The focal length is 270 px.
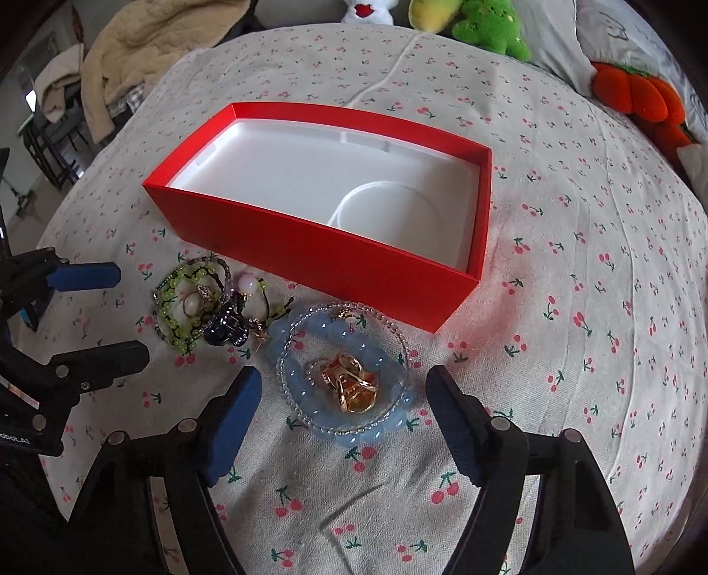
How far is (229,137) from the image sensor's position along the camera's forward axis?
0.513ft

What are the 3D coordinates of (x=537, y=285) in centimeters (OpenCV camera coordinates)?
(11.9, -0.9, 13.9)

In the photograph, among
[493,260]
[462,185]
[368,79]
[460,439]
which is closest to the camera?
[460,439]

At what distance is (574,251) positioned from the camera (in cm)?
14.8

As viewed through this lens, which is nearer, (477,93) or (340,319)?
(340,319)

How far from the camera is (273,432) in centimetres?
11.8

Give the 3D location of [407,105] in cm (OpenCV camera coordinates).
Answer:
(5.8, -18.8, 21.1)

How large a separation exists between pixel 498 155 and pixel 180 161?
24.2 centimetres

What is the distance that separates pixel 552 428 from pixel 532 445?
70 millimetres

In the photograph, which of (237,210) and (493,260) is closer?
(237,210)

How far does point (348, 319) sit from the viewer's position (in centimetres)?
14.0

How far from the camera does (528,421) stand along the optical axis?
0.107m

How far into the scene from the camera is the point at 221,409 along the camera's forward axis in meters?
0.081

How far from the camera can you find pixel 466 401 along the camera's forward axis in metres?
0.083

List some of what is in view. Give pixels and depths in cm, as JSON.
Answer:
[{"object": "jewelry", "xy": [349, 380], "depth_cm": 11.9}, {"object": "bed", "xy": [575, 309], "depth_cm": 12.9}]

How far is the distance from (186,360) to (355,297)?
10.2cm

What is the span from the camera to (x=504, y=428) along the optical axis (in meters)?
0.067

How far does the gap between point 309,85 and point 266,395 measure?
327 mm
